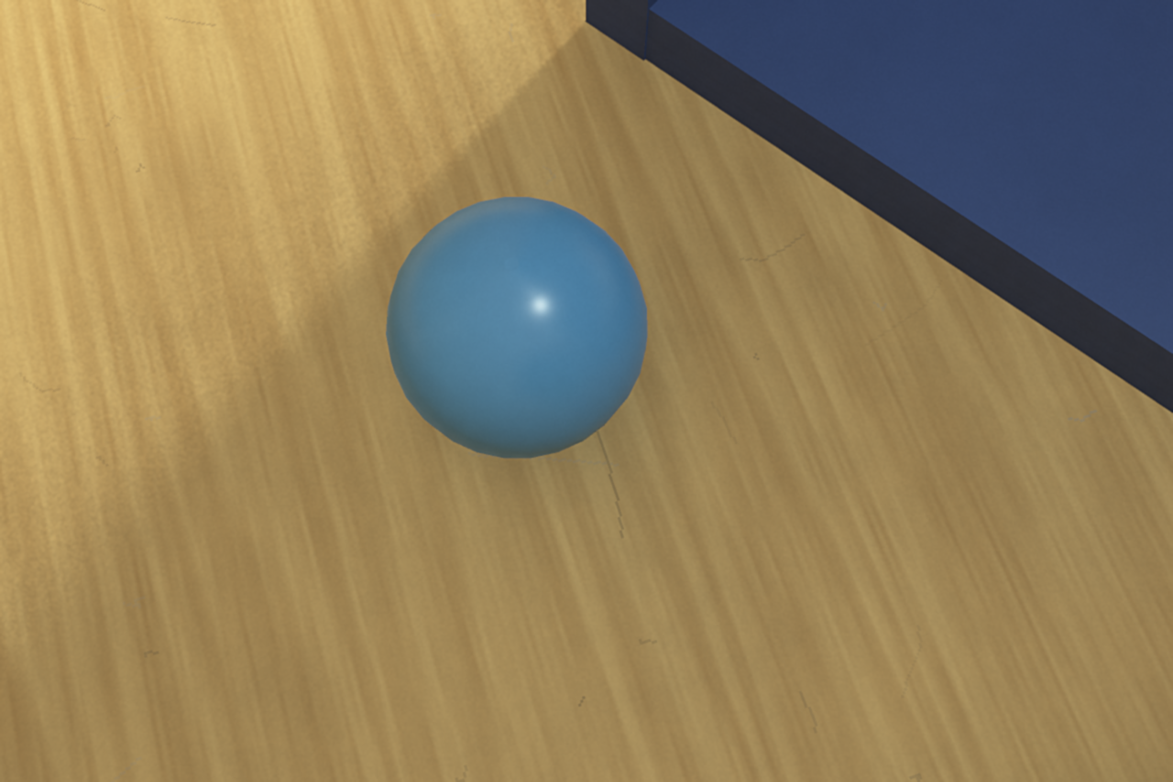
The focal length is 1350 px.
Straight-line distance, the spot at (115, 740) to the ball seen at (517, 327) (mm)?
Roughly 93mm.
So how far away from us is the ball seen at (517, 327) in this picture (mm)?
I'd say 201mm.
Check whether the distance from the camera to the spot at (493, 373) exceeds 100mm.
yes
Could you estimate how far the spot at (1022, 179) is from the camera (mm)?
242mm from the camera.
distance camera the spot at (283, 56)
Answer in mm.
Depth: 271mm.
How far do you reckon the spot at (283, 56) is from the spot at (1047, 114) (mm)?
~148mm
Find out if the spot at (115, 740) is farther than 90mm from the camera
yes
